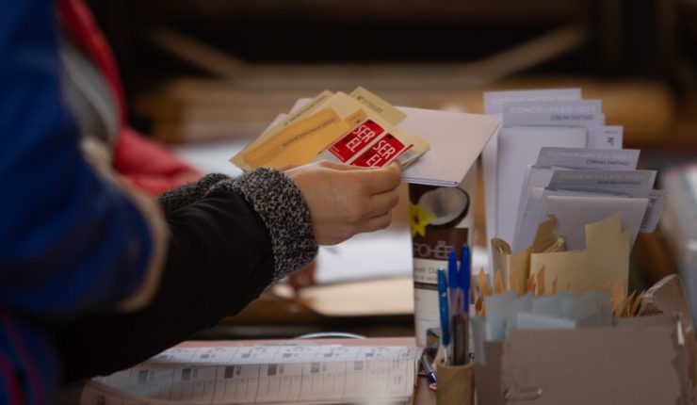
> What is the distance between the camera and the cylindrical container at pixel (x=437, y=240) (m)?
Depth: 1.80 m.
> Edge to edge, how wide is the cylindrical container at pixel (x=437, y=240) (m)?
The cylindrical container at pixel (x=437, y=240): about 0.07 m.
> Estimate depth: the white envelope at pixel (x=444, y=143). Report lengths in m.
Close to 1.75 m.
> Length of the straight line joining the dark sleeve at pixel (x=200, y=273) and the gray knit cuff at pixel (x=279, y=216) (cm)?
Straight line: 11 cm.
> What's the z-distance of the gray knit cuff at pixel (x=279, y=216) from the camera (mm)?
1576 mm or so.
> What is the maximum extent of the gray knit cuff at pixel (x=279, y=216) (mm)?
close to 114 mm
